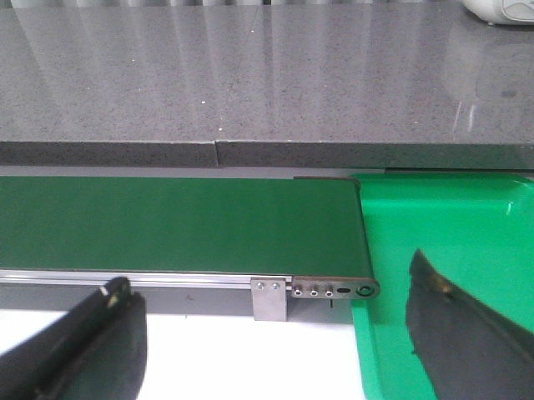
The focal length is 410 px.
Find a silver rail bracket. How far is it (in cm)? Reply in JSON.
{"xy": [269, 298], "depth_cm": 40.2}
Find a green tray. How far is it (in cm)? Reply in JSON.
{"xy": [467, 225], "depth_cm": 52.6}
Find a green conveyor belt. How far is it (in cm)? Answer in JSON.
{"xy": [167, 225], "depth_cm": 44.5}
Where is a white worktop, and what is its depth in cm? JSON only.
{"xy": [216, 358], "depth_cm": 39.9}
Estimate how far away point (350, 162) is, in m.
0.53
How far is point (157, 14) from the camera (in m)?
0.98
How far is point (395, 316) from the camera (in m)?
0.43
